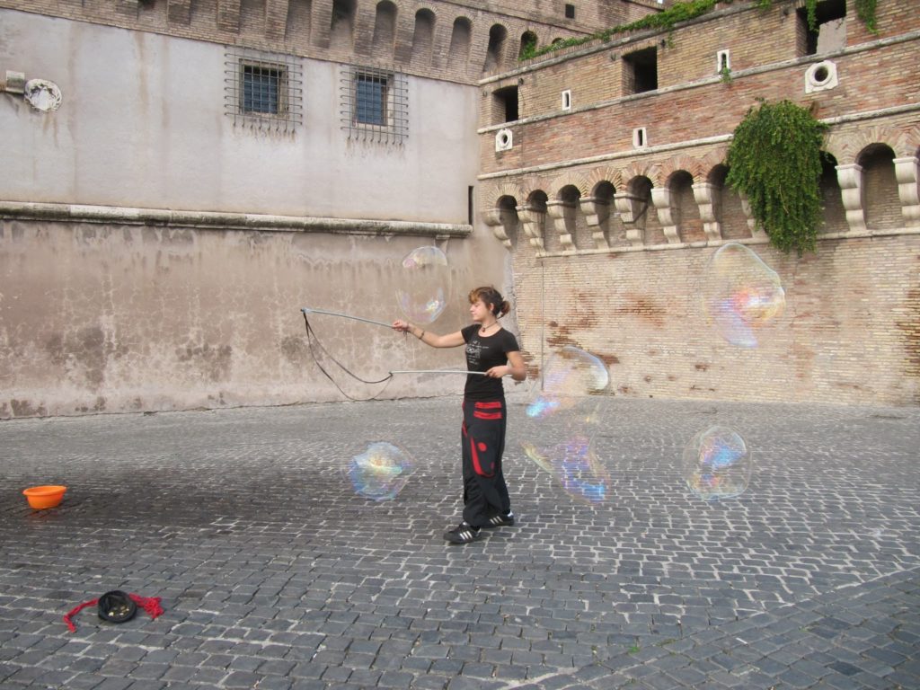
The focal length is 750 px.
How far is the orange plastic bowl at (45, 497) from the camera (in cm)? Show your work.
Opposite edges: (22, 494), (67, 488)
Real span: about 36.3 cm
Span in the image = sqrt((67 - 22)^2 + (494 - 488)^2) = 45 px
Distance = focal length * real span / span in the image = 750 * 36.3 / 45 = 605.0 cm
